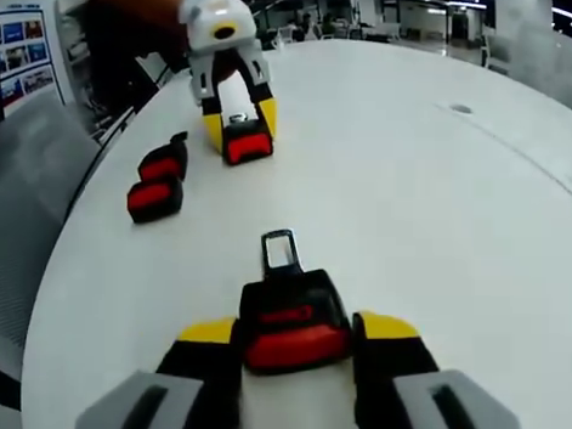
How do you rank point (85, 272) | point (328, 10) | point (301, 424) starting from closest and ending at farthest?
point (301, 424) → point (85, 272) → point (328, 10)

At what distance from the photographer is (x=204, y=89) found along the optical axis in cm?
26.0

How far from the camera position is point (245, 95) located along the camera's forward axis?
1.608 ft

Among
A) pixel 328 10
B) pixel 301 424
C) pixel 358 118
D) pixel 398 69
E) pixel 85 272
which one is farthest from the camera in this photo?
pixel 328 10

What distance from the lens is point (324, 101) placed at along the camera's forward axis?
0.39 metres

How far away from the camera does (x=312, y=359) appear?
0.10 metres

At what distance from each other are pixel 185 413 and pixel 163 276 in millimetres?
134

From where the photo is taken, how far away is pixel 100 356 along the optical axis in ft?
0.38

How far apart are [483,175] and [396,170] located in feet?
0.31

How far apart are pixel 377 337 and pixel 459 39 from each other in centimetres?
645.9

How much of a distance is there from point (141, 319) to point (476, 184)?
28.7cm

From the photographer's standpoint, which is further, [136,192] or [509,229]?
[136,192]

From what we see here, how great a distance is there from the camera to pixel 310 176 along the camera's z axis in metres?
0.23

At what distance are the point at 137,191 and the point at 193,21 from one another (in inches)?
7.16

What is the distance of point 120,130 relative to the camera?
0.74 meters

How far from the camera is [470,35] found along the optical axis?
3384 millimetres

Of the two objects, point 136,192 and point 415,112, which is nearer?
point 136,192

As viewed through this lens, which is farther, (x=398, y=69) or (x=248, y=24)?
(x=398, y=69)

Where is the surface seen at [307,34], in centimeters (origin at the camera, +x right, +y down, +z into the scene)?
(48.0, -402.0, 472.5)

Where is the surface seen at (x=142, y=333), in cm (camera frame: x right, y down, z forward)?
(-9.0, 7.5, 13.0)

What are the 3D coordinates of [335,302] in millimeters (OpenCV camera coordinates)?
(23, 40, 112)

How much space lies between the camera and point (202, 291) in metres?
0.15

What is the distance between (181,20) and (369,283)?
0.983 feet
